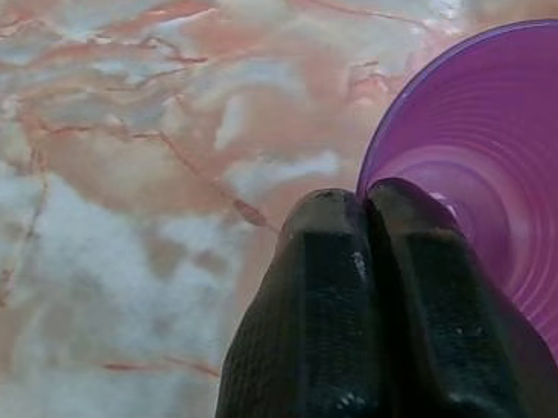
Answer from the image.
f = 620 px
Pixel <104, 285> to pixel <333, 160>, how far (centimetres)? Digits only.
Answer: 8.5
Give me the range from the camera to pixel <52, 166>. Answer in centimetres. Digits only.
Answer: 21.4
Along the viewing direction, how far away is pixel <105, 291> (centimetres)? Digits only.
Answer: 19.7
